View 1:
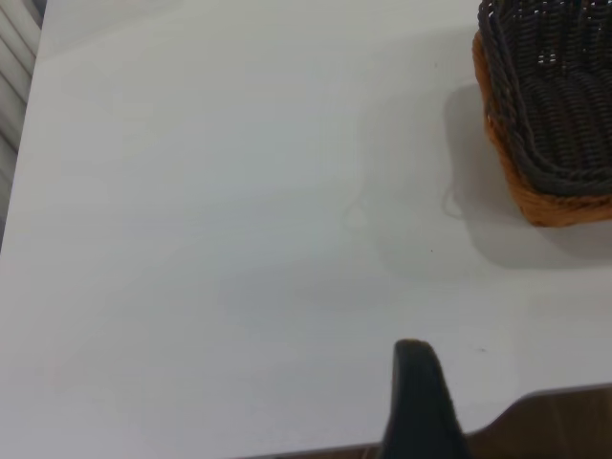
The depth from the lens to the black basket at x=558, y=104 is 555 millimetres.
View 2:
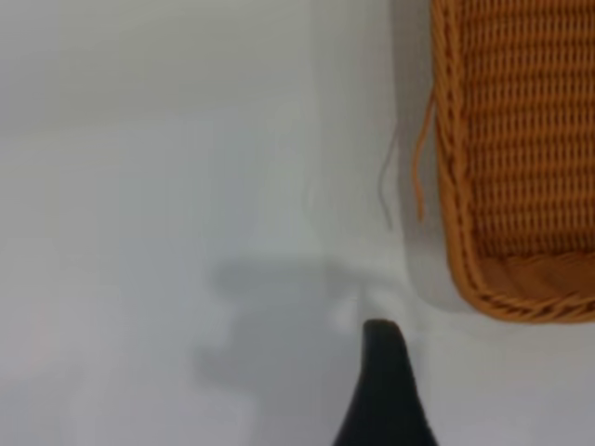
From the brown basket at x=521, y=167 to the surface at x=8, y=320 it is 405 millimetres.
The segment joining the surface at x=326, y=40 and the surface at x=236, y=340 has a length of 247 millimetres.
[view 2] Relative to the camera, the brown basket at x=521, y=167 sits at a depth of 431 millimetres.
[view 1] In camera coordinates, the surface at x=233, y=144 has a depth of 598 millimetres.
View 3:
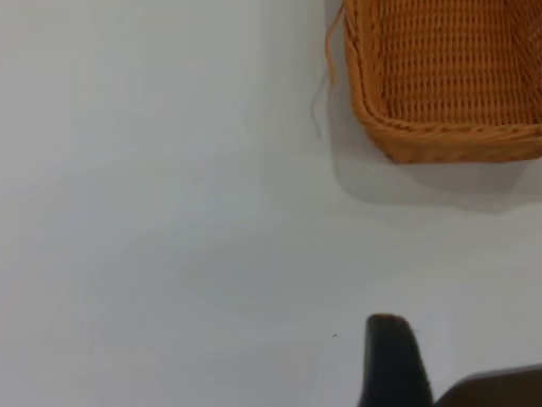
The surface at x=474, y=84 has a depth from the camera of 579 millimetres.
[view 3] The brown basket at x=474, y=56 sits 594 millimetres from the camera.
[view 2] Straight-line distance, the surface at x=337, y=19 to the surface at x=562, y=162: 207 millimetres.
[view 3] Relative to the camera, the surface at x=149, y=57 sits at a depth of 619 millimetres.
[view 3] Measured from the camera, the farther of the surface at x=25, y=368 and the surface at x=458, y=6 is the surface at x=458, y=6.
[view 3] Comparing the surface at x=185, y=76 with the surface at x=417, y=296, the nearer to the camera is the surface at x=417, y=296.
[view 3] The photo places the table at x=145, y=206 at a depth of 546 millimetres.
